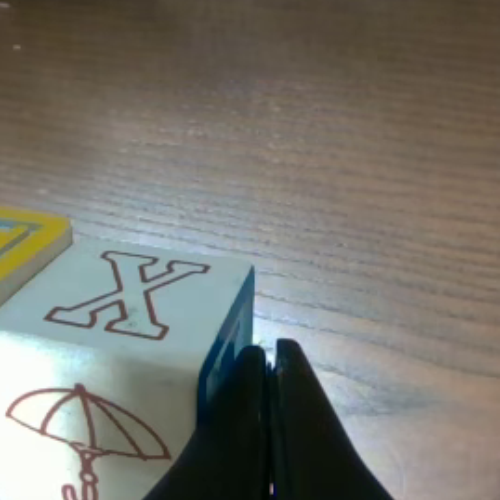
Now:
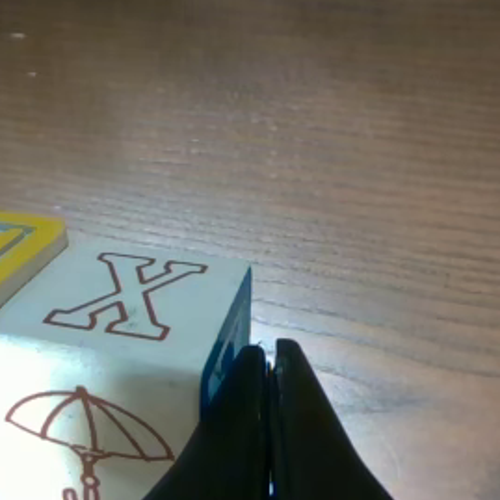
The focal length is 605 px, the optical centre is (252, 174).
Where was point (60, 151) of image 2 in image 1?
[47, 131]
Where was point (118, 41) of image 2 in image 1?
[109, 13]
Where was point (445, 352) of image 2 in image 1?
[456, 352]
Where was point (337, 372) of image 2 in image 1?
[340, 372]
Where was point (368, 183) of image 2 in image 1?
[378, 170]
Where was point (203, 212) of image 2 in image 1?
[199, 199]
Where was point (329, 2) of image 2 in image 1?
out of view
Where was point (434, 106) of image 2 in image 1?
[450, 88]
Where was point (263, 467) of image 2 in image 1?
on the gripper
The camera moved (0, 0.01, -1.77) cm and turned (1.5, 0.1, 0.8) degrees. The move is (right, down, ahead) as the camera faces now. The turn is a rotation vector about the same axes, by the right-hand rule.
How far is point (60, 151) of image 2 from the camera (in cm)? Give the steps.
Same point in image 1: (47, 131)
Lens distortion: small
With the camera's turn undone = (47, 131) rotated by (-1.5, -0.1, -0.8) degrees = (46, 150)
Shift in x = 46 − 60 = -14 px
Pixels from centre = 46 − 252 = -206 px
Depth = (focal length × move right − pixels from centre × move ahead) / shift = (605 × 0 − (-206) × (-1.77)) / (-14) = (0 − 364.62) / (-14) = -364.62 / (-14) = 26.0 cm
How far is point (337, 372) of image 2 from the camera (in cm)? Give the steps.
Same point in image 1: (340, 372)
Lens distortion: small
With the camera's turn undone = (340, 372) rotated by (-1.5, -0.1, -0.8) degrees = (343, 388)
Shift in y = 388 − 372 = 16 px
Pixels from centre = 388 − 174 = 214 px
Depth = (focal length × move down − pixels from centre × move ahead) / shift = (605 × 0.01 − 214 × (-1.77)) / 16 = (6.05 − (-378.78)) / 16 = 384.83 / 16 = 24.1 cm
